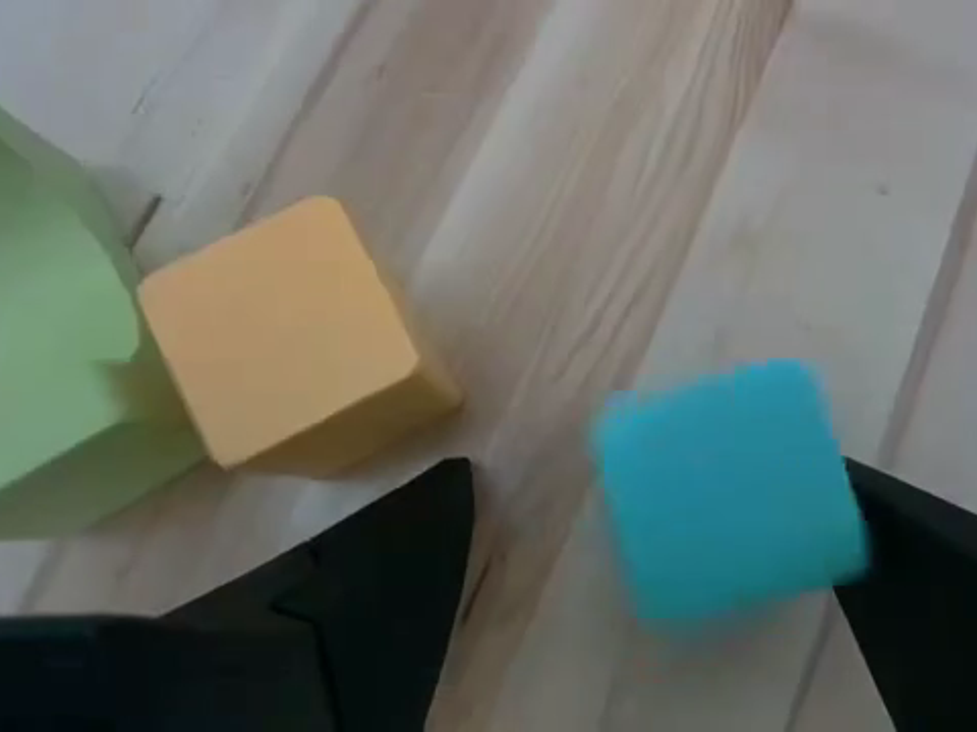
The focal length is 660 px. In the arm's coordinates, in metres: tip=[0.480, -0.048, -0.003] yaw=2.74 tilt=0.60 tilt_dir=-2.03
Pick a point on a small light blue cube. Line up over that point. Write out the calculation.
Small light blue cube: at (727, 489)
Going straight down, the gripper lands at: (639, 487)
Gap right in the picture ≈ 0.007 m
Gap up in the picture ≈ -0.003 m
Picture right, in the arm's axes = (cos(yaw), sin(yaw)) = (cos(2.74), sin(2.74)) = (-0.920, 0.391)
Picture up, in the arm's axes = (-sin(yaw), cos(yaw)) = (-0.391, -0.920)
Move = gap right * picture right + gap up * picture up = 0.007 * (-0.920, 0.391) + (-0.003) * (-0.391, -0.920) = (-0.005, 0.005) m
Goal = tip + move = (0.480, -0.048) + (-0.005, 0.005) = (0.475, -0.043) m
Length of the move = sqrt((-0.005)^2 + 0.005^2) = 0.007 m
Lined up before moving (within 0.02 m)? 0.007 < 0.02, so yes
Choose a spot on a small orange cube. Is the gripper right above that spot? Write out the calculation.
Small orange cube: at (281, 332)
Going straight down, the gripper lands at: (639, 487)
Gap right in the picture ≈ -0.047 m
Gap up in the picture ≈ 0.017 m
Picture right, in the arm's axes = (cos(yaw), sin(yaw)) = (cos(2.74), sin(2.74)) = (-0.920, 0.391)
Picture up, in the arm's axes = (-sin(yaw), cos(yaw)) = (-0.391, -0.920)
Move = gap right * picture right + gap up * picture up = -0.047 * (-0.920, 0.391) + 0.017 * (-0.391, -0.920) = (0.037, -0.034) m
Goal = tip + move = (0.480, -0.048) + (0.037, -0.034) = (0.517, -0.082) m
Length of the move = sqrt(0.037^2 + (-0.034)^2) = 0.050 m
Lined up (within 0.02 m)? 0.050 >= 0.02, so no
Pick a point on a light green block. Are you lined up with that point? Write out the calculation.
Light green block: at (13, 354)
Going straight down, the gripper lands at: (639, 487)
Gap right in the picture ≈ -0.096 m
Gap up in the picture ≈ 0.019 m
Picture right, in the arm's axes = (cos(yaw), sin(yaw)) = (cos(2.74), sin(2.74)) = (-0.920, 0.391)
Picture up, in the arm's axes = (-sin(yaw), cos(yaw)) = (-0.391, -0.920)
Move = gap right * picture right + gap up * picture up = -0.096 * (-0.920, 0.391) + 0.019 * (-0.391, -0.920) = (0.081, -0.055) m
Goal = tip + move = (0.480, -0.048) + (0.081, -0.055) = (0.561, -0.103) m
Length of the move = sqrt(0.081^2 + (-0.055)^2) = 0.098 m
Lined up (within 0.02 m)? 0.098 >= 0.02, so no
